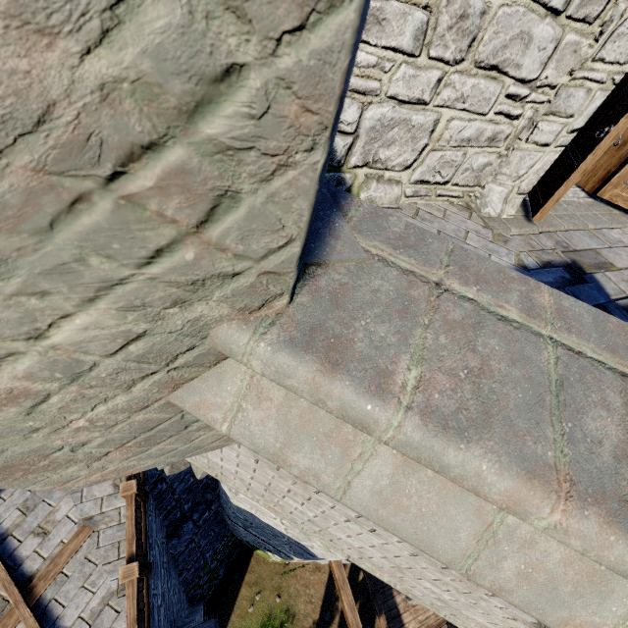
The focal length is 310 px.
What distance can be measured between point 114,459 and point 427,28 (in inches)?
135

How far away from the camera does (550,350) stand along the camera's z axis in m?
1.13

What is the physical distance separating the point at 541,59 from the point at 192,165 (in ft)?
12.5

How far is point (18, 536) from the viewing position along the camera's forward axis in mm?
5570

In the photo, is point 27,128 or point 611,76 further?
point 611,76

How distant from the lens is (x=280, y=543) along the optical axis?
27.1ft

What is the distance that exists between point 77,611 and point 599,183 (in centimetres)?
1097

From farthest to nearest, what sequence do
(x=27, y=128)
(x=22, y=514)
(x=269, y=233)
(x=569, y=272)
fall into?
(x=22, y=514), (x=569, y=272), (x=269, y=233), (x=27, y=128)

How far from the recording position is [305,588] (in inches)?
538

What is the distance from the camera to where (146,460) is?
1595mm

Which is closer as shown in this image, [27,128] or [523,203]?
[27,128]

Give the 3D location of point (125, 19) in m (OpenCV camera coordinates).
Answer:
(-0.22, -0.35, 0.37)

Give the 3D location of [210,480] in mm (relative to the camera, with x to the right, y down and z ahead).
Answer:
(-3127, 5024, 9484)

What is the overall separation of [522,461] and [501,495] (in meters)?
0.10

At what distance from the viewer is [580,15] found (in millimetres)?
2627

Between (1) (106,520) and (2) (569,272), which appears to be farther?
(1) (106,520)

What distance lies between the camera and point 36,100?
1.32ft

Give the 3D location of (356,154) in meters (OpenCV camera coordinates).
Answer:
(0.40, -1.51, 2.97)

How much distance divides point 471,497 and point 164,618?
9.13m

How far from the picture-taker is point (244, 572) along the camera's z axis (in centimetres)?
1356

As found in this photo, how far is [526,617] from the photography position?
1736 millimetres

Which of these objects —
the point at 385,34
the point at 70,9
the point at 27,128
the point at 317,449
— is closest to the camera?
the point at 70,9

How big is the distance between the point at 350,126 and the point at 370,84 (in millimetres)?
323
